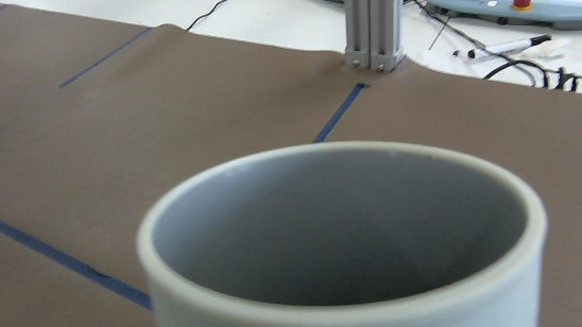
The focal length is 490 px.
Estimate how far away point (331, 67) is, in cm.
64.0
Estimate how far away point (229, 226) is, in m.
0.136
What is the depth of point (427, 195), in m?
0.133
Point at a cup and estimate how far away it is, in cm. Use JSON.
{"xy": [331, 258], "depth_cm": 14.6}
